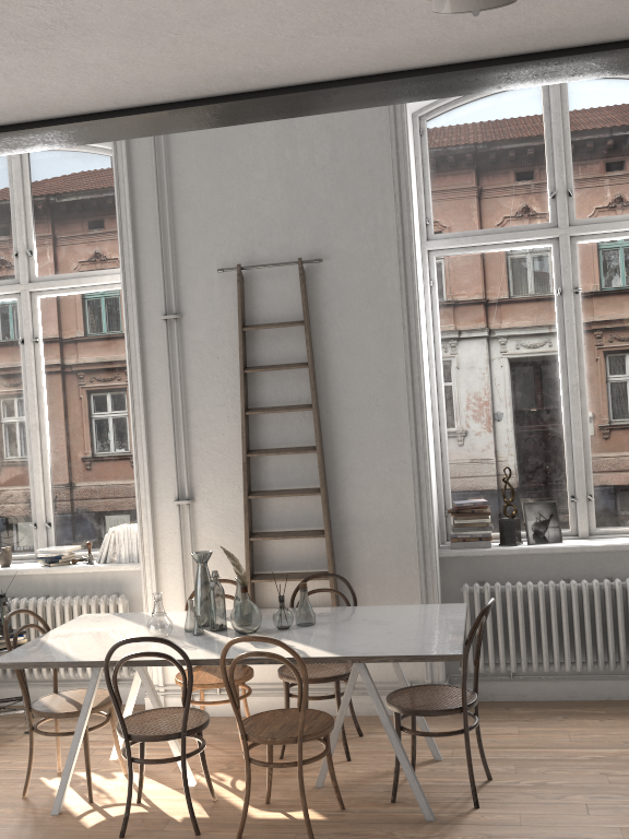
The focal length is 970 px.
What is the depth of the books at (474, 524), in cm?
608.1
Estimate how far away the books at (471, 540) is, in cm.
607.2
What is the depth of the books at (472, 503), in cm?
609.1
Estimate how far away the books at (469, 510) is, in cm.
608.4
